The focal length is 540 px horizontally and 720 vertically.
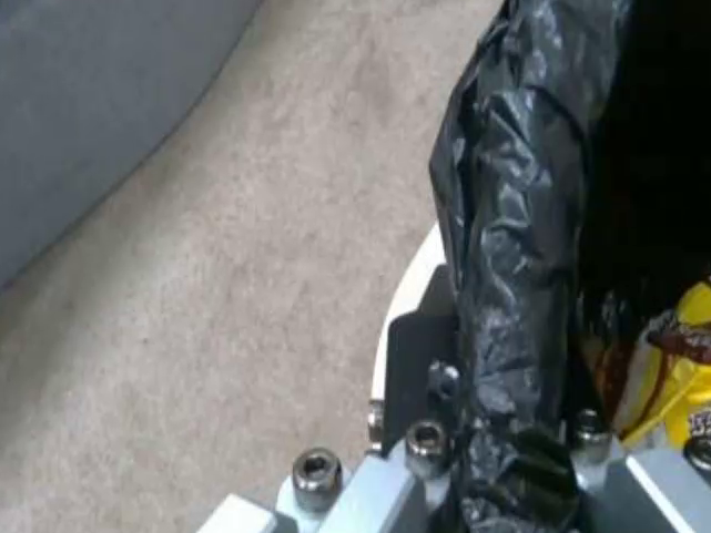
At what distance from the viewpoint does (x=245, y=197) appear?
0.573 meters

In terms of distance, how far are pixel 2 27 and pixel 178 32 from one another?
0.172 m

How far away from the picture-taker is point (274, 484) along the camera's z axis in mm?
419

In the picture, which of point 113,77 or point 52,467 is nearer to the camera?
point 52,467

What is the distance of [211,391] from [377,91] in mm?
304

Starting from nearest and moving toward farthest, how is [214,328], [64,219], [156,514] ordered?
1. [156,514]
2. [214,328]
3. [64,219]

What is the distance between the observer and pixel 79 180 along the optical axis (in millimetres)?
588

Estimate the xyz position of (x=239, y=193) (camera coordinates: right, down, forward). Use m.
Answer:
(-0.119, -0.056, 0.579)

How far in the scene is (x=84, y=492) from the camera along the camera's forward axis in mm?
451

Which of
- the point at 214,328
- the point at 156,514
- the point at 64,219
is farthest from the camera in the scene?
the point at 64,219

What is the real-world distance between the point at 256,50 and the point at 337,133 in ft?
0.552

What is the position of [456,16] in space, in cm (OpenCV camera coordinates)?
(12.0, -22.1, 64.4)

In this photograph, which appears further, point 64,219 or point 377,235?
point 64,219

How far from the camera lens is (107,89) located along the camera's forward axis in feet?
1.876

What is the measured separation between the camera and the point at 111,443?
1.534 feet

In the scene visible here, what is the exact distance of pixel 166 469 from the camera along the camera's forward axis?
446 millimetres

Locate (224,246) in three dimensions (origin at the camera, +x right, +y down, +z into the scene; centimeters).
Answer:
(-12.7, -1.4, 54.8)

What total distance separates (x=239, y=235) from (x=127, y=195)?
0.152m

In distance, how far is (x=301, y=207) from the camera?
0.553 m

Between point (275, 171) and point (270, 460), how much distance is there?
0.246m

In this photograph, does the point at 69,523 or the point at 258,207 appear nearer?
the point at 69,523

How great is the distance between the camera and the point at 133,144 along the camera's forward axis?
620mm

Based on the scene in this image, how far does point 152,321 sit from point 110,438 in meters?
0.089
